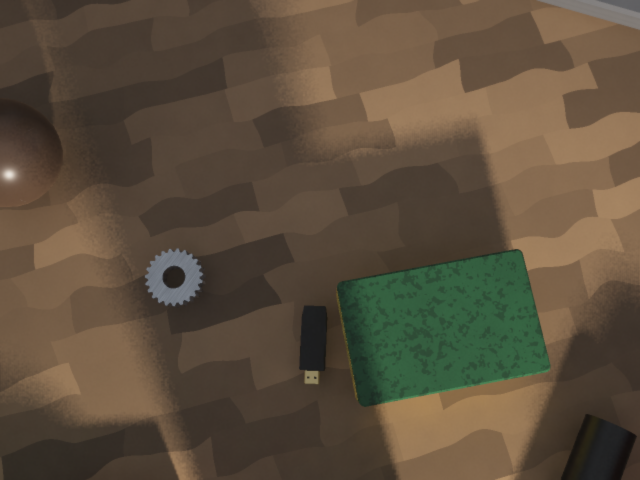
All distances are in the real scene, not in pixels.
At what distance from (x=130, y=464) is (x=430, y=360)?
16.6cm

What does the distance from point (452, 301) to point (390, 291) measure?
0.03 meters

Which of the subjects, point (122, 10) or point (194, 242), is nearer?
point (194, 242)

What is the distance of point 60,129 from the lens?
1.192 ft

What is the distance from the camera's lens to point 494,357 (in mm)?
305

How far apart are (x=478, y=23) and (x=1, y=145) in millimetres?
271

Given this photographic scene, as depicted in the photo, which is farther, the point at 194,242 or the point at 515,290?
the point at 194,242

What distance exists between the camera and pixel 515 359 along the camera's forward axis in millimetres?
305

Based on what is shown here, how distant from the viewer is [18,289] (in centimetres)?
34.7

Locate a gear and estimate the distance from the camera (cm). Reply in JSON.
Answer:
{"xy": [165, 268], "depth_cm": 33.8}

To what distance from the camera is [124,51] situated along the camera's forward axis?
372 millimetres

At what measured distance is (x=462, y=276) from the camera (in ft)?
1.02

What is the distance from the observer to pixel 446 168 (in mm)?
358

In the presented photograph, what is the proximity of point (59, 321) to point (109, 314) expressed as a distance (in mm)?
27

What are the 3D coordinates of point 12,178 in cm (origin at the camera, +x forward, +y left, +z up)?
(31.2, 15.2, 3.0)

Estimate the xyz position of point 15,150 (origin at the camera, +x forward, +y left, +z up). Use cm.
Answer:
(30.8, 14.9, 4.4)

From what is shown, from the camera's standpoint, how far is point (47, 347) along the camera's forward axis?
34.1 cm

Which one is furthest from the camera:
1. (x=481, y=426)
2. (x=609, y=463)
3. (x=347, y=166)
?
(x=347, y=166)
